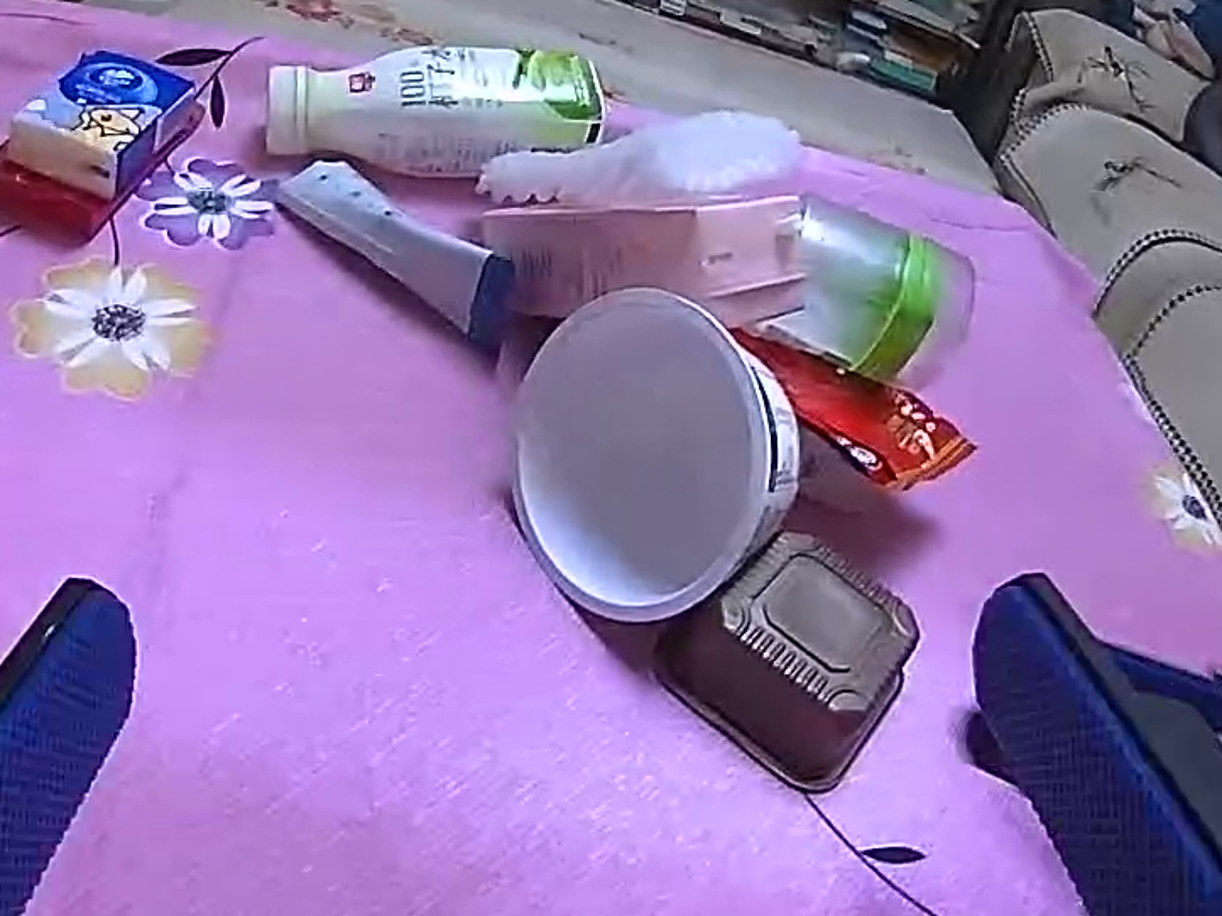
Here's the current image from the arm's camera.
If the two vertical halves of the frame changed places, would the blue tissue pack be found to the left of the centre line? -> no
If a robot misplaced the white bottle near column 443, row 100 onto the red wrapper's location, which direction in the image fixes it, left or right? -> left
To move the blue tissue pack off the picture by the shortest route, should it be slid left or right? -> left
